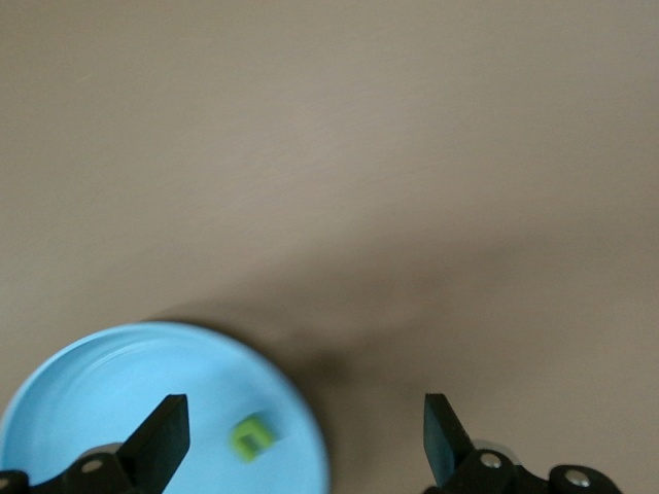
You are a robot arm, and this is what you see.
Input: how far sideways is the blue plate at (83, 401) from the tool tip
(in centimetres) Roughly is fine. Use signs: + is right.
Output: -15
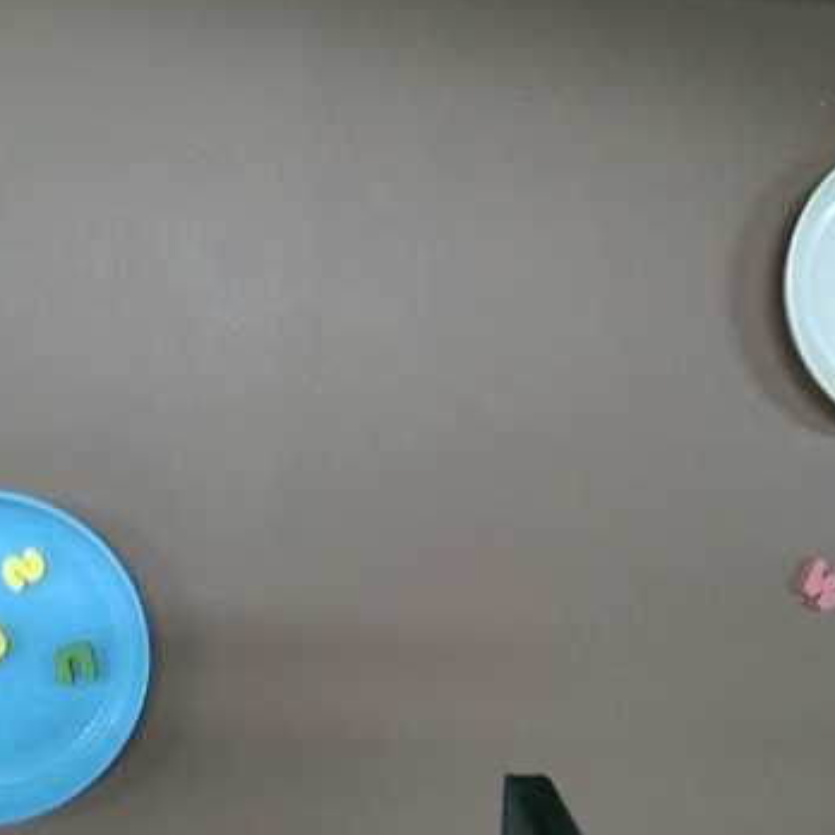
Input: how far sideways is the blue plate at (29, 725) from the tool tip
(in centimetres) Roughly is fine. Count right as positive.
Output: -15
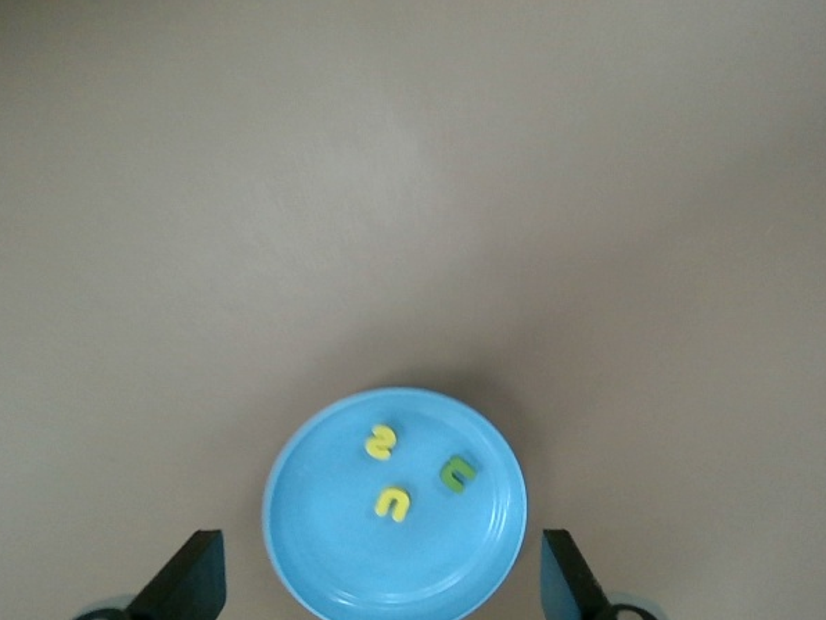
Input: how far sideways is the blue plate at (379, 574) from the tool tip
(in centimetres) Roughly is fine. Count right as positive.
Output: -2
